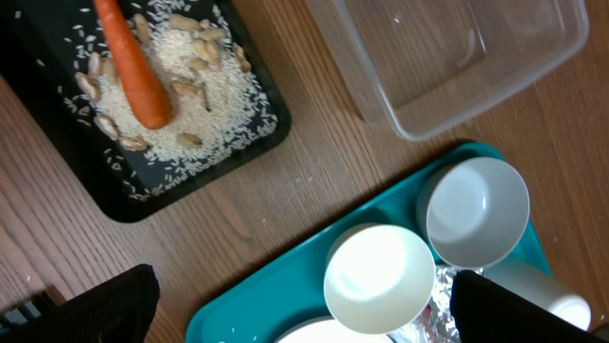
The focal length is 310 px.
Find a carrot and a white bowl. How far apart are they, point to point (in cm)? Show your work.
Carrot: pixel (145, 90), depth ≈ 26.3 cm
White bowl: pixel (472, 204), depth ≈ 36.3 cm
Difference in the image plane ≈ 35.1 cm
Depth difference = 36.3 − 26.3 = 10.0 cm
Distance = √(difference in the image plane² + depth difference²) = √(35.1² + 10.0²) = 36.5 cm
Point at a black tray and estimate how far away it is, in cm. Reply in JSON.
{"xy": [32, 33], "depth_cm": 26.8}
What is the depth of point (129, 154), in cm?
29.7
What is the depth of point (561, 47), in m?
0.256
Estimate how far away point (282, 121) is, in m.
0.312
